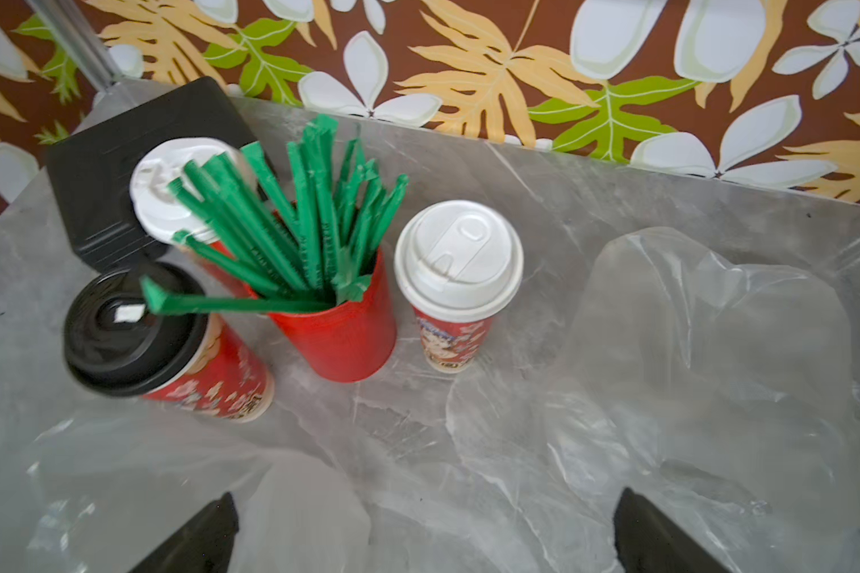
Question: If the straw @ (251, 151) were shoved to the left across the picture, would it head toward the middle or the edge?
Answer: The edge

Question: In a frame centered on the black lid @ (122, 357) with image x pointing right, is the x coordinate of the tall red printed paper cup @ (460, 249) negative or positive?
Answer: Positive

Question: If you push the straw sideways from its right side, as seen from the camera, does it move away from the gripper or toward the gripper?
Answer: Away from the gripper

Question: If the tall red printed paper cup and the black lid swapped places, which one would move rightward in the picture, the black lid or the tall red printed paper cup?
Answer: The black lid

